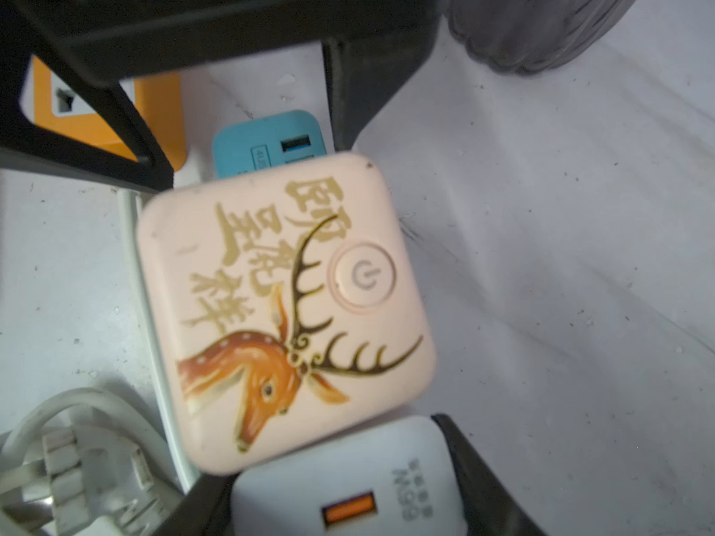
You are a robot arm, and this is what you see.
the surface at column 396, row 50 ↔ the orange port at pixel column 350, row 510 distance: 9 cm
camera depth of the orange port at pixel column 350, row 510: 6 cm
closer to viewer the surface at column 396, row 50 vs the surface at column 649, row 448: the surface at column 396, row 50
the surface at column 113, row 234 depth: 15 cm
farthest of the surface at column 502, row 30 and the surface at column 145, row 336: the surface at column 502, row 30
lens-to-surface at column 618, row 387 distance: 17 cm
